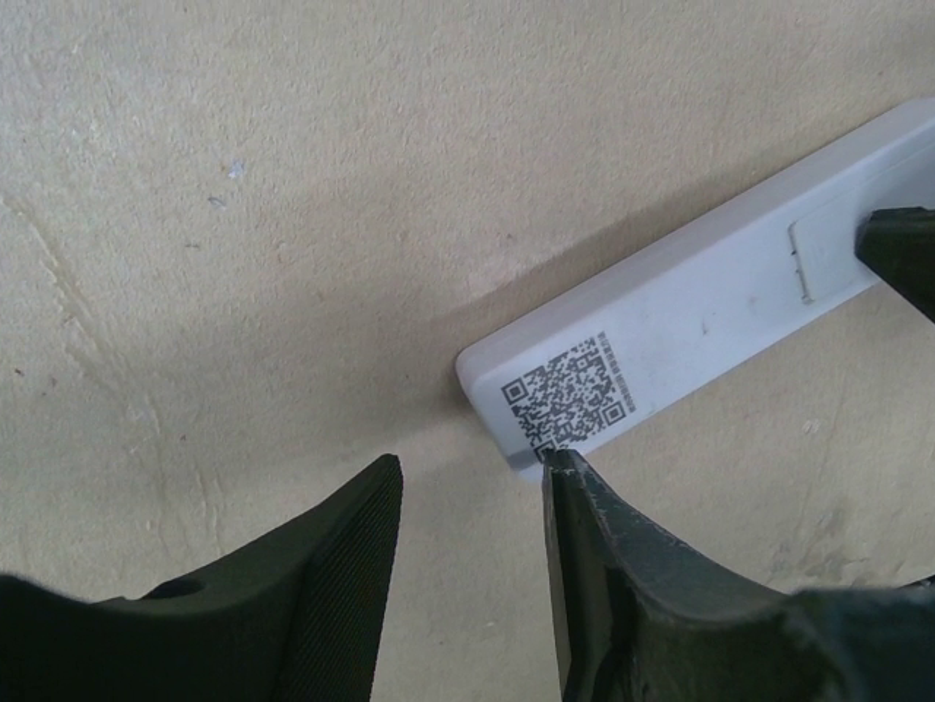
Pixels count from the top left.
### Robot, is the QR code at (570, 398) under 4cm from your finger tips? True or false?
true

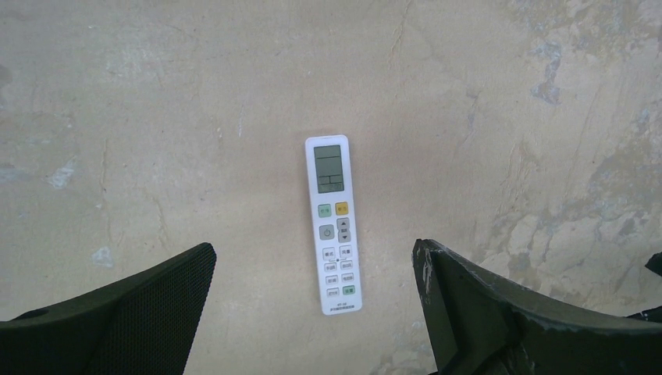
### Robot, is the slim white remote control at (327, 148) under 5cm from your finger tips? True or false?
false

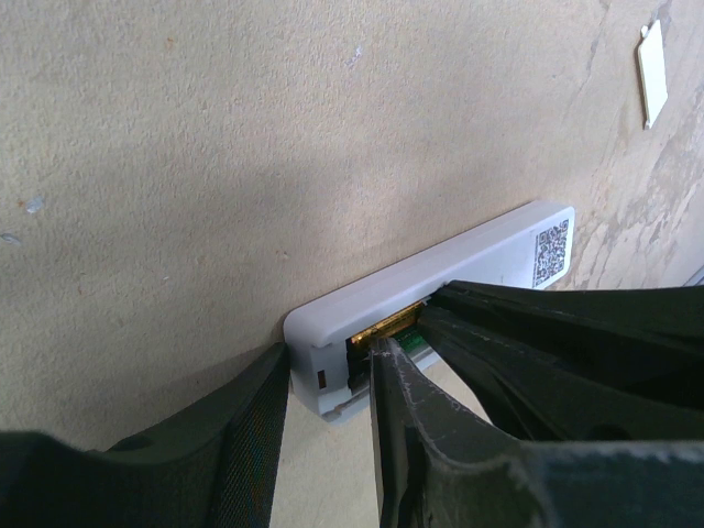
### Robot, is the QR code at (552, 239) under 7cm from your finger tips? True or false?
false

